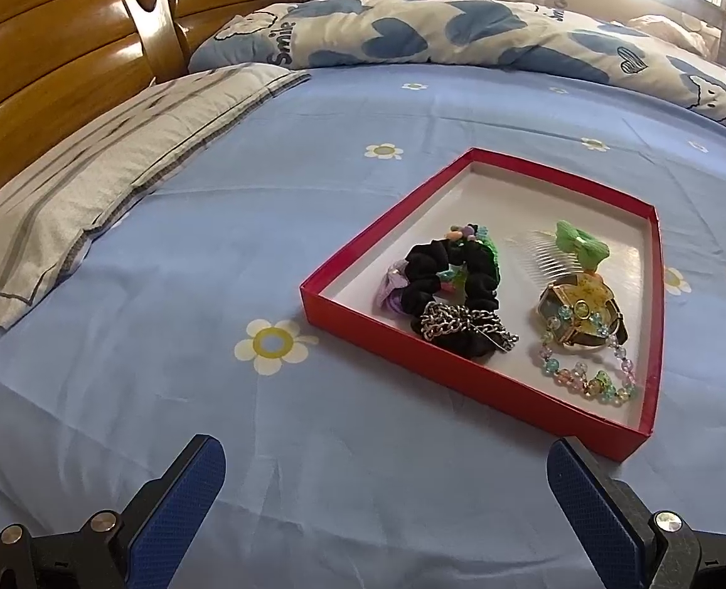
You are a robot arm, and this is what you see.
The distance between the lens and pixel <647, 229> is 31.0 cm.
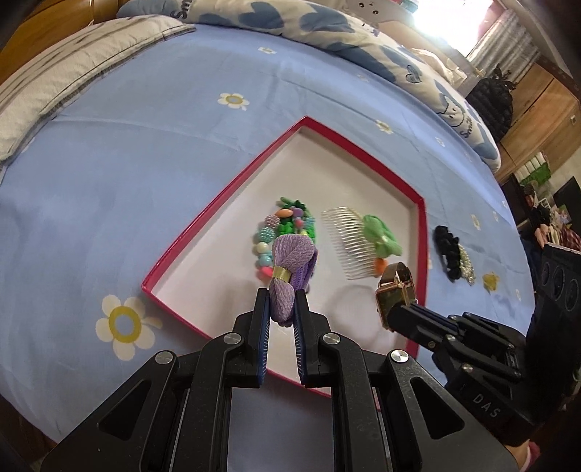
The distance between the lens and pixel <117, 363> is 10.4 cm.
